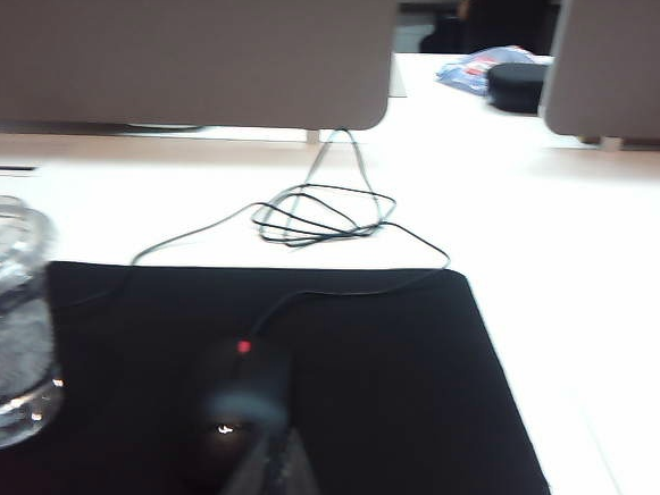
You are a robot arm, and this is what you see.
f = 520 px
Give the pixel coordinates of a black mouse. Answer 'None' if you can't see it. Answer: (x=234, y=405)
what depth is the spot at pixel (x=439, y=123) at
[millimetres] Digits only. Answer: 810
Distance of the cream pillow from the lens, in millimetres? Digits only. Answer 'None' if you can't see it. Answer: None
